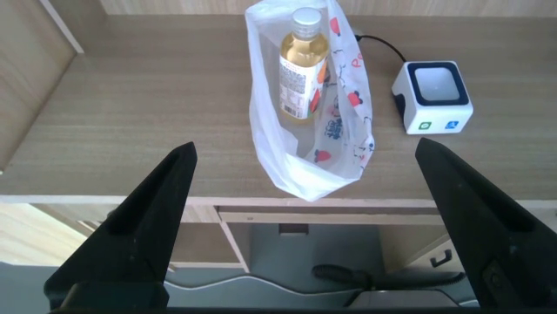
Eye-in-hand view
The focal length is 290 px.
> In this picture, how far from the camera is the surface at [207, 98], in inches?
21 inches.
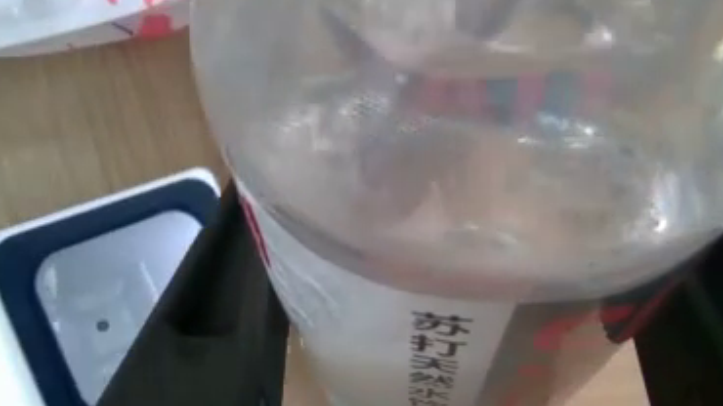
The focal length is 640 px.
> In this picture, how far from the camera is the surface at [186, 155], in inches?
14 inches.
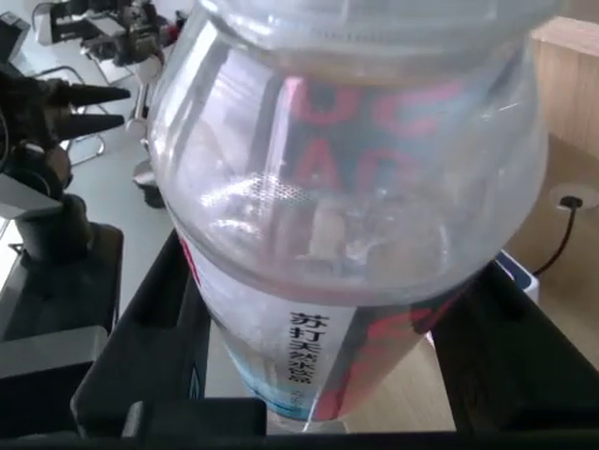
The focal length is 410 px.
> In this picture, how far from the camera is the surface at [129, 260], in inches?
69 inches.
